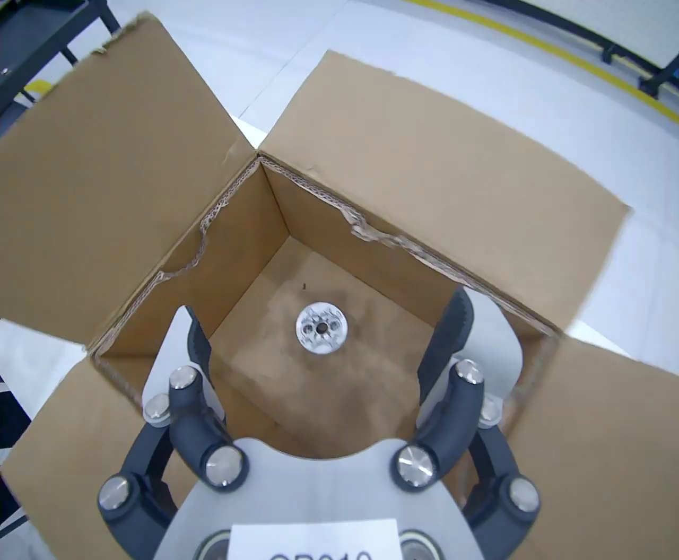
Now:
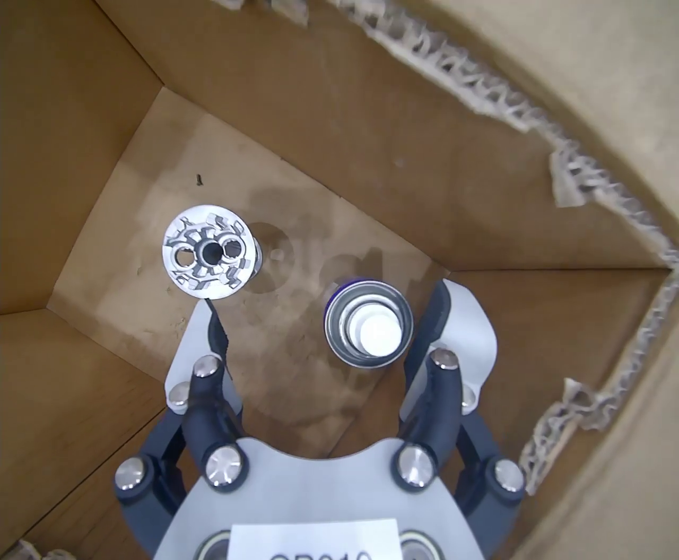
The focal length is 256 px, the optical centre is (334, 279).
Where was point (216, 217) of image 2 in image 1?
[328, 309]
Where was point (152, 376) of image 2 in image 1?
[259, 411]
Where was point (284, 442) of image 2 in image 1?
hidden
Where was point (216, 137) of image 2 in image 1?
[317, 263]
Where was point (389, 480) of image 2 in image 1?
on the gripper
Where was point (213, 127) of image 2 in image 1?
[316, 257]
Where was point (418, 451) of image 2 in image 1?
on the gripper
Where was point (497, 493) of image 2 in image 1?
on the gripper
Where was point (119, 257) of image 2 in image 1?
[252, 328]
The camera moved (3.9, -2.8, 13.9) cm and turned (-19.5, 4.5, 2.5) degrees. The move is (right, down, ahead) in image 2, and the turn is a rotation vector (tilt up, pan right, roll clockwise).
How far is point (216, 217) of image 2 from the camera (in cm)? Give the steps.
In image 1: (328, 309)
Lens distortion: small
With the camera's turn undone = (328, 309) rotated by (19.5, -4.5, -2.5) degrees = (307, 221)
Shift in x = 307 - 216 = 91 px
Pixels from centre = 307 - 334 = -27 px
Depth = (focal length * move right - pixels from centre * move ahead) / shift = (256 * 3.9 - (-27) * 13.9) / 91 = (998.4 - (-375.3)) / 91 = 1373.7 / 91 = 15.1 cm
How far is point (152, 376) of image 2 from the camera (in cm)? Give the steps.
In image 1: (259, 411)
Lens distortion: small
With the camera's turn undone = (259, 411) rotated by (19.5, -4.5, -2.5) degrees = (249, 319)
Shift in x = 249 - 152 = 97 px
Pixels from centre = 249 - 334 = -85 px
Depth = (focal length * move right - pixels from centre * move ahead) / shift = (256 * 3.9 - (-85) * 13.9) / 97 = (998.4 - (-1181.5)) / 97 = 2179.9 / 97 = 22.5 cm
